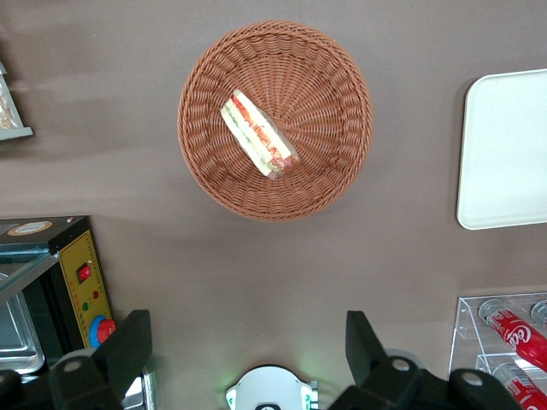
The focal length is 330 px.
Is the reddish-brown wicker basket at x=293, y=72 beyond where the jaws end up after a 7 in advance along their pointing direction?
yes
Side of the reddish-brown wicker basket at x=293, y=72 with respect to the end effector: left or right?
right
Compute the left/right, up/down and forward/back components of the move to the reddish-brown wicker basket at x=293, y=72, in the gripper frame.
right 1.6 in, up 8.0 in, forward 15.2 in
